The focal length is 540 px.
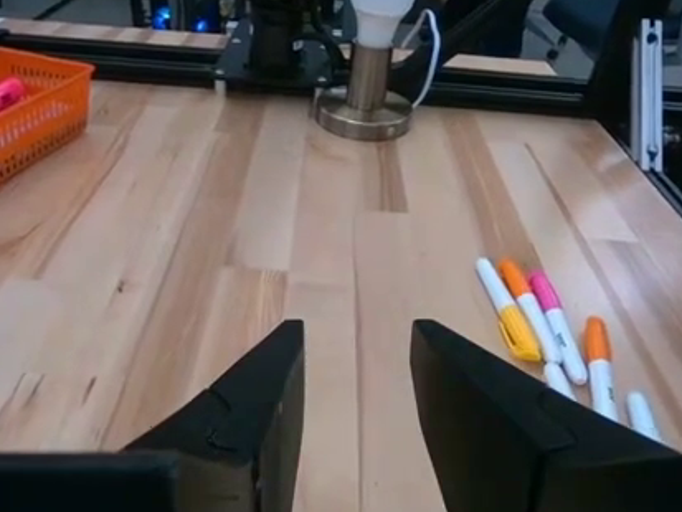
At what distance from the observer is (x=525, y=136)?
0.553 metres

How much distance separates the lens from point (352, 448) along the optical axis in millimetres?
256

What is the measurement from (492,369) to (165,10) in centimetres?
248.5

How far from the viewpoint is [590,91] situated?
594 mm

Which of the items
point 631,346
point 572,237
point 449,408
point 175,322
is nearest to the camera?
point 449,408

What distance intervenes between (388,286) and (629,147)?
0.349 metres

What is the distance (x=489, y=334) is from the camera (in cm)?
32.6

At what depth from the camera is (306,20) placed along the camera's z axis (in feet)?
1.776

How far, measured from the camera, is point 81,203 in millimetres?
390

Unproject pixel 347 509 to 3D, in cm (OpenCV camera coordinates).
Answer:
(0.3, 11.0, 23.3)

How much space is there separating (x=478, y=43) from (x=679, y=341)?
0.360 metres

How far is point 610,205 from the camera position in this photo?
460 millimetres

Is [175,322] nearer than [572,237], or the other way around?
[175,322]

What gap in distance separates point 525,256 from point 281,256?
0.575 feet

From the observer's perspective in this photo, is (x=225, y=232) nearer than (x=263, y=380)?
No

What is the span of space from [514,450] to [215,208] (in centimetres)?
35.9

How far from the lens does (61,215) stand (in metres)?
0.377

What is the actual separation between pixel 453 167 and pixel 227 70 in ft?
0.865

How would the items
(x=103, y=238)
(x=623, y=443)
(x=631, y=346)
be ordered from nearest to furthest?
(x=623, y=443) < (x=631, y=346) < (x=103, y=238)

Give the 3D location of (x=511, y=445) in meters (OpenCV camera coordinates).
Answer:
(0.021, 0.023, 0.067)

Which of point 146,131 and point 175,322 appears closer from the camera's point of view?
point 175,322

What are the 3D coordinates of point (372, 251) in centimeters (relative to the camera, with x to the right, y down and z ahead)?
(2.1, -0.3, 37.9)

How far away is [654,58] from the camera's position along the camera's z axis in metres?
0.535
